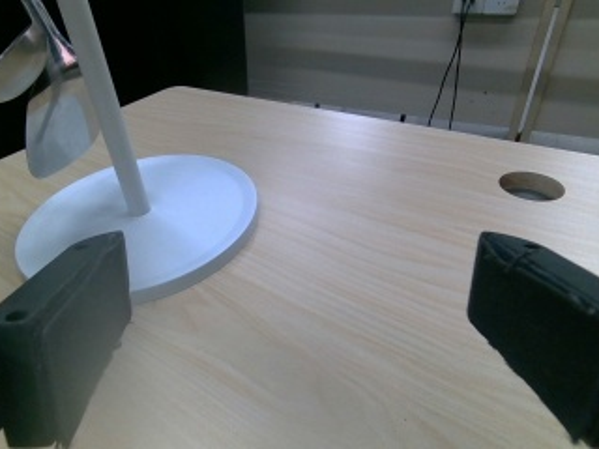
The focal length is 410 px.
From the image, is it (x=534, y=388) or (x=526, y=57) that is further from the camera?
(x=526, y=57)

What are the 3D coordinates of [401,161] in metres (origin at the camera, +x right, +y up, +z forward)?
(0.099, 0.061, 0.408)

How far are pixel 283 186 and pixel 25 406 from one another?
330mm

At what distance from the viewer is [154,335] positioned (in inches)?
9.65

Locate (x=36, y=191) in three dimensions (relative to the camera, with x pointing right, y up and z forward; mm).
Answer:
(-274, 34, 398)

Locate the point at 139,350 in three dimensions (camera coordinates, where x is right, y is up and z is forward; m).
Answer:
(-0.096, -0.076, 0.236)

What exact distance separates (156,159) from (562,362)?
0.404m

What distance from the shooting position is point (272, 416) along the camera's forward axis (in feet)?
0.666

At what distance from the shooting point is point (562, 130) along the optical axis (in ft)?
4.253

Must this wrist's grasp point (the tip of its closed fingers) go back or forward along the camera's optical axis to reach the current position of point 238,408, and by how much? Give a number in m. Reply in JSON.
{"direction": "forward", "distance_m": 0.094}

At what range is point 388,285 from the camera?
273mm

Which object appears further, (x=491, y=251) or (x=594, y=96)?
(x=594, y=96)

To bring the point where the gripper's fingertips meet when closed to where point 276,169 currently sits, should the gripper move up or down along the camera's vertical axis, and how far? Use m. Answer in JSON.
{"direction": "up", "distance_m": 0.064}

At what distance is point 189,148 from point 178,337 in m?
0.271

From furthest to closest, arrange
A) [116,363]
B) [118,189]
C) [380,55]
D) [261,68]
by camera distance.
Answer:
[261,68] → [380,55] → [118,189] → [116,363]

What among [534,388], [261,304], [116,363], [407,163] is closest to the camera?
[534,388]

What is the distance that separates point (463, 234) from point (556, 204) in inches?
3.48

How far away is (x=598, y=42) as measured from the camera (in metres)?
1.146

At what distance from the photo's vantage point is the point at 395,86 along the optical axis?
4.611 feet

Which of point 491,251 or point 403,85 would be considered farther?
point 403,85

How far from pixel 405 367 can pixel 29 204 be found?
37.2 centimetres

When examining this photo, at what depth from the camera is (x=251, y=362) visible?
0.229 metres

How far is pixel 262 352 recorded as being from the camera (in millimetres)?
234

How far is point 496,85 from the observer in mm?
1300

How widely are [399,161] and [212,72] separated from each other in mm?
958

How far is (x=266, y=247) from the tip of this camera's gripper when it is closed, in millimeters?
199

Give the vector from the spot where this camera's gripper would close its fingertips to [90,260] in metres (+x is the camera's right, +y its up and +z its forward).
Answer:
(-0.039, 0.001, -0.037)
